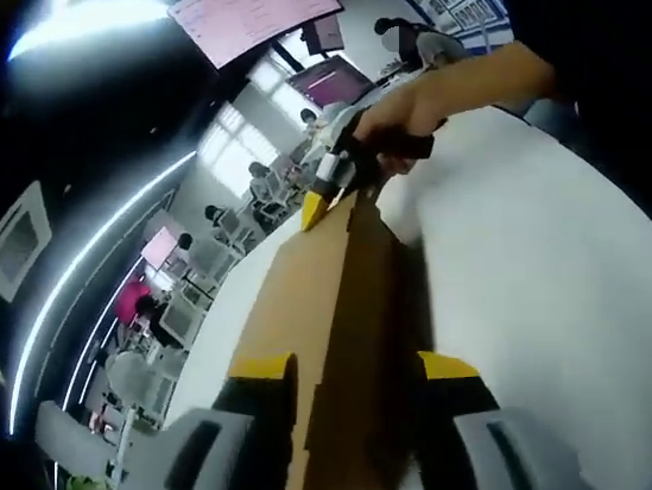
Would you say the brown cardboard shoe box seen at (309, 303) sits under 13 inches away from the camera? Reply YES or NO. YES
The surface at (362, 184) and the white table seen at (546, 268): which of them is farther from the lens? The surface at (362, 184)
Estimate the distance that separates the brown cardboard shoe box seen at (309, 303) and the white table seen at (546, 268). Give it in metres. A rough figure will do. About 0.19 metres
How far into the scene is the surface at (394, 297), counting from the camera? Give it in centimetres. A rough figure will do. About 23 centimetres
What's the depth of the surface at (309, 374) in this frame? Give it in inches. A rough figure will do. About 5 inches
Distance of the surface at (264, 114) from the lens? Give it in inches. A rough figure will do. About 171 inches
